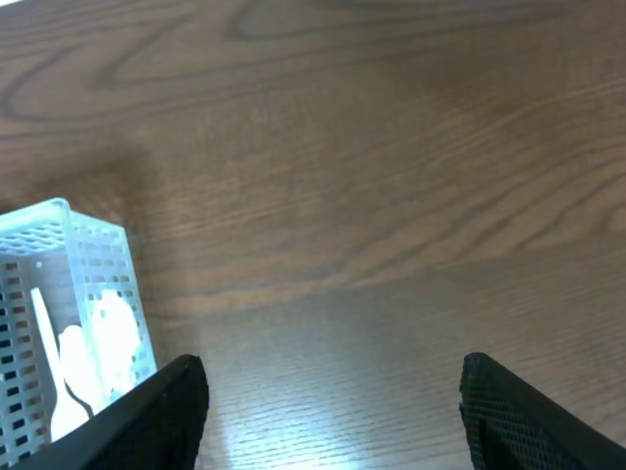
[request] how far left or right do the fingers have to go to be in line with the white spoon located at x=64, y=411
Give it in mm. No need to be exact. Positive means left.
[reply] 234
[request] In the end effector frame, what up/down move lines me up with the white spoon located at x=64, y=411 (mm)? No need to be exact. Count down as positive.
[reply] 229
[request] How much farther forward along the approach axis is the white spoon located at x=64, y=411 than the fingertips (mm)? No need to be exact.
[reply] 200
